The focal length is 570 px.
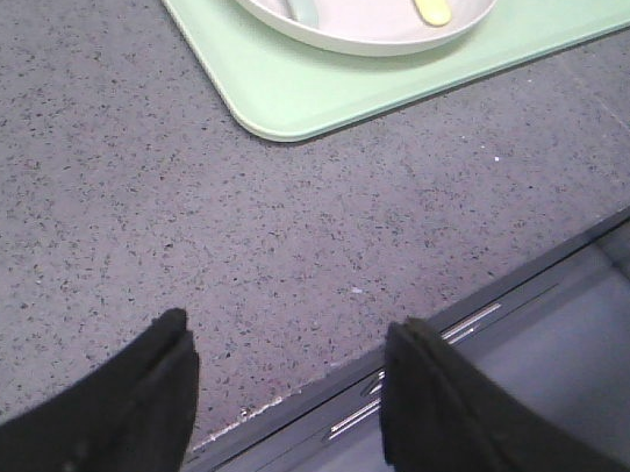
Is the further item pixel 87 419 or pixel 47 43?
pixel 47 43

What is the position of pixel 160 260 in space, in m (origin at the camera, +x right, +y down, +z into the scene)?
(-0.080, 0.013, 0.295)

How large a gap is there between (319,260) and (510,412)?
0.753 ft

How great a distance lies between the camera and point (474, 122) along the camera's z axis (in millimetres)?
381

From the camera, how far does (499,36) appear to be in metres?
0.43

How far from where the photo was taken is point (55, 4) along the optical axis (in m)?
0.37

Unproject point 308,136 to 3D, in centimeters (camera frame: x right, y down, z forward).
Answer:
(-0.4, -6.1, 34.7)

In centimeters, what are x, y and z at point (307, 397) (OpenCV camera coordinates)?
(-0.4, 7.9, 28.3)

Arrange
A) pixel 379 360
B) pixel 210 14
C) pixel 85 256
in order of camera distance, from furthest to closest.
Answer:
pixel 210 14 → pixel 379 360 → pixel 85 256

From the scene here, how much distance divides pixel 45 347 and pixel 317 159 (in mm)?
178

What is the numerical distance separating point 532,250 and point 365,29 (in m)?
0.19

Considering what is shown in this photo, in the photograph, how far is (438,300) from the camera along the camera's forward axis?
31.0 centimetres

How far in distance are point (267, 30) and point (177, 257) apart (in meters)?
0.18

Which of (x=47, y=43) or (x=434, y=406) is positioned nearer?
(x=434, y=406)

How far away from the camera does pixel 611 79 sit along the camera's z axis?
0.42m

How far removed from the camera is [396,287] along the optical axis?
0.31m

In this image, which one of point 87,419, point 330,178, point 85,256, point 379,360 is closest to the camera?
point 87,419

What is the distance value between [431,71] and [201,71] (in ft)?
0.52

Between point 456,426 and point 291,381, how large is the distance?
0.643 feet

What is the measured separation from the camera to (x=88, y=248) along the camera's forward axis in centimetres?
29.2

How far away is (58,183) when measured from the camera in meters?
0.31

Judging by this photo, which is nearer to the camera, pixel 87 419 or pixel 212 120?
pixel 87 419

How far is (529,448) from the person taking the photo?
0.07m
